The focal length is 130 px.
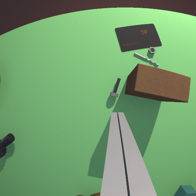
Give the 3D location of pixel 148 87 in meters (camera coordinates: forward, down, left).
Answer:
(0.132, -0.011, -0.056)

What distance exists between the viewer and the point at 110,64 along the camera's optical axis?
223 millimetres

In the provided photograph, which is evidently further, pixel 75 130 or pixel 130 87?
pixel 75 130

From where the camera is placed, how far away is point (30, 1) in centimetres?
99.0

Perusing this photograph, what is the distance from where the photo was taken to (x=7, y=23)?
3.320 ft

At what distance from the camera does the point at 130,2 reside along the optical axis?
89.5 centimetres

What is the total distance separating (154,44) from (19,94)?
298 millimetres

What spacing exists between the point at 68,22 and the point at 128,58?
0.150 meters

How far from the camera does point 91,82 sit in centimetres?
22.6

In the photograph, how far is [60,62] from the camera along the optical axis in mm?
232

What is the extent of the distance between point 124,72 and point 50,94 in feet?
0.479

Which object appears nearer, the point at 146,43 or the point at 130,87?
the point at 130,87

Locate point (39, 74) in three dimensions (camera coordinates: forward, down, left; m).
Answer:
(0.236, -0.048, 0.119)

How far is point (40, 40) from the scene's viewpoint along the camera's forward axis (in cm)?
23.7

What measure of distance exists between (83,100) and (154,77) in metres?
0.134

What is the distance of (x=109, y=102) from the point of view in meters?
0.223

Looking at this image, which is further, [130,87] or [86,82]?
[86,82]
